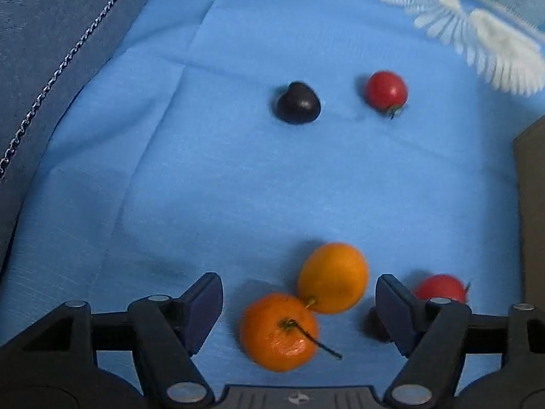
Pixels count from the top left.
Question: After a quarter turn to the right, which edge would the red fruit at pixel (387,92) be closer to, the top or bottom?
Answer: Bottom.

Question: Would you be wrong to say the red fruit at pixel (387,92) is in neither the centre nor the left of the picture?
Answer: No.

